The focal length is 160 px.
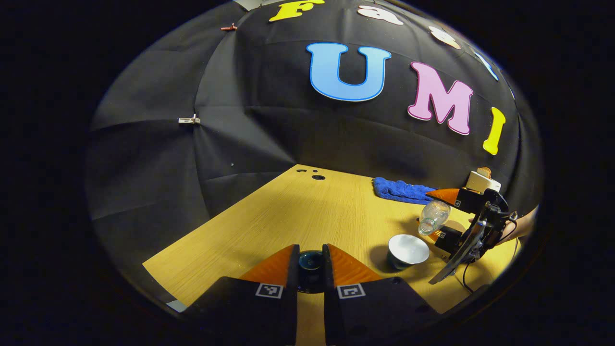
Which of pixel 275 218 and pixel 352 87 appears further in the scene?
pixel 352 87

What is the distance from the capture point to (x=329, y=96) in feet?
1.69

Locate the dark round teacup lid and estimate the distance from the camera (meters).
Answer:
(311, 263), 0.115 meters

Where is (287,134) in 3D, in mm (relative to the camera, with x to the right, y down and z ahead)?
(-93, -219, 660)

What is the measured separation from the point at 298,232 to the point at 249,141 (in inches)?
21.59

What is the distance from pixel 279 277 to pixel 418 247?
238mm

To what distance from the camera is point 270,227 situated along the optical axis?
288 mm

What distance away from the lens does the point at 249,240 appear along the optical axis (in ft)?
0.78

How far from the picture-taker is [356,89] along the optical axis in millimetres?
472

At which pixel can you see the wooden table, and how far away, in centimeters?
[288, 216], 33.7 centimeters

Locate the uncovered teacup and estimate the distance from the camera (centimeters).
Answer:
(408, 250), 19.0 centimeters

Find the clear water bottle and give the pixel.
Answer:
[434,216]

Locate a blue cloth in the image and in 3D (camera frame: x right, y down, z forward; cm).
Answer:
(401, 190), at (35.3, 5.5, 50.6)

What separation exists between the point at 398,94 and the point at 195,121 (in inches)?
32.29

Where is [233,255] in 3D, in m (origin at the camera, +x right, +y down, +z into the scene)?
(-0.118, 0.141, 0.192)

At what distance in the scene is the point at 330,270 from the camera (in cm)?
9.2

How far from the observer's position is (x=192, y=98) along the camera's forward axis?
432 mm

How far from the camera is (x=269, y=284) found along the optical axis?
0.07 meters

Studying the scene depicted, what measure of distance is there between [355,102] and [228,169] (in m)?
0.65

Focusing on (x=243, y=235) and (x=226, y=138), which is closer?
(x=243, y=235)

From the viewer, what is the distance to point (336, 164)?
0.68 meters

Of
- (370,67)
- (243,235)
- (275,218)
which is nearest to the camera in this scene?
(243,235)
